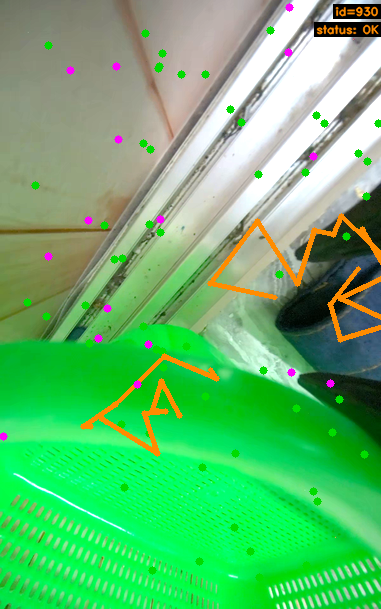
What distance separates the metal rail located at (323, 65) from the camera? 9.7 cm
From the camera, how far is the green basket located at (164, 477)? 18.4 cm
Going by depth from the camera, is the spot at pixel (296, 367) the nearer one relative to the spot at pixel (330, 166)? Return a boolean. false
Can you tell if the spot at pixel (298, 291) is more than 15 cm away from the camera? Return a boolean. false
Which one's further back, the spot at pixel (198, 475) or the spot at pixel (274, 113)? the spot at pixel (198, 475)
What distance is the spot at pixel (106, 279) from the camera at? 14.8 cm
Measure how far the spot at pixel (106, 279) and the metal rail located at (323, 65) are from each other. 15.1 cm
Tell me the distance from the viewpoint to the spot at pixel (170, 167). 12.4 cm
